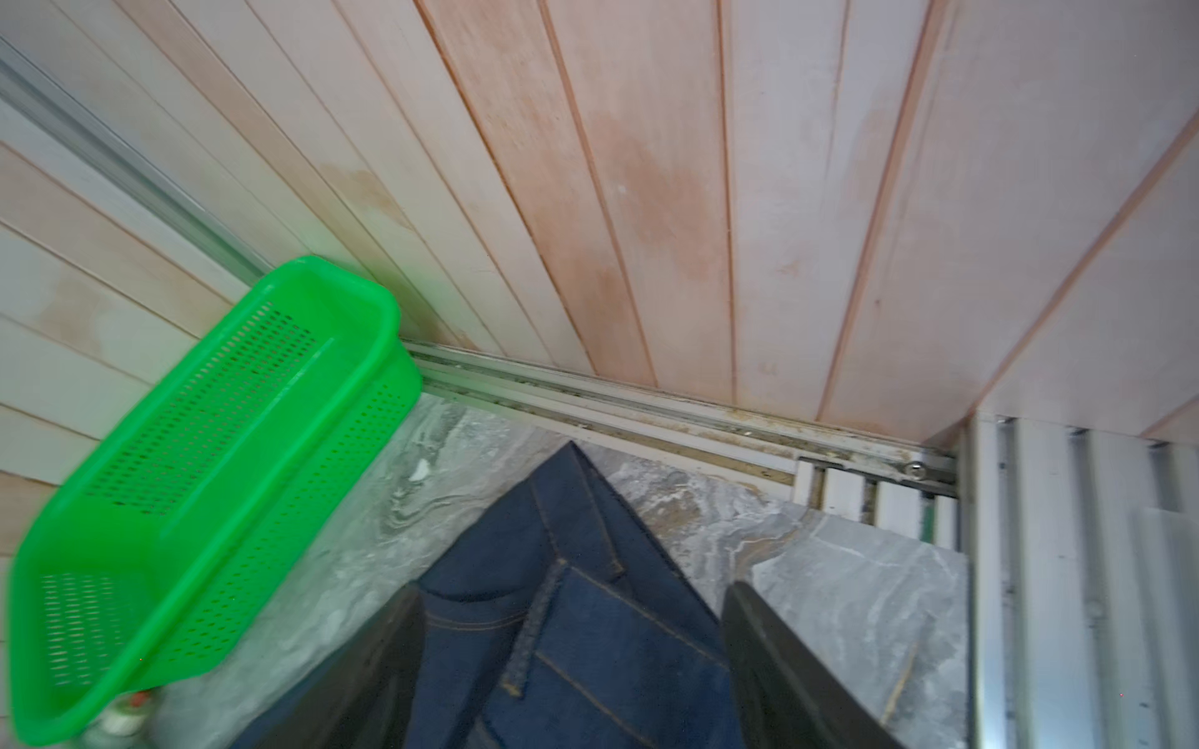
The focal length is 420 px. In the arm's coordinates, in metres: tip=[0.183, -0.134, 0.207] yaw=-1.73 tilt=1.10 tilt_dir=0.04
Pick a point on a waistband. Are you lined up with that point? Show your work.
Waistband: at (569, 647)
Going straight down, the gripper lands at: (699, 651)
Offset right in the picture ≈ -0.082 m
Offset up in the picture ≈ 0.003 m
Picture right, in the arm's axes = (cos(yaw), sin(yaw)) = (cos(-1.73), sin(-1.73)) = (-0.159, -0.987)
Picture up, in the arm's axes = (-sin(yaw), cos(yaw)) = (0.987, -0.159)
Move = offset right × picture right + offset up × picture up = -0.082 × (-0.159, -0.987) + 0.003 × (0.987, -0.159) = (0.016, 0.080) m
Target = tip + move = (0.183, -0.134) + (0.016, 0.080) = (0.199, -0.054) m
Distance to move = √(0.016² + 0.080²) = 0.082 m
Lined up (within 0.02 m)? 0.082 ≥ 0.02, so no
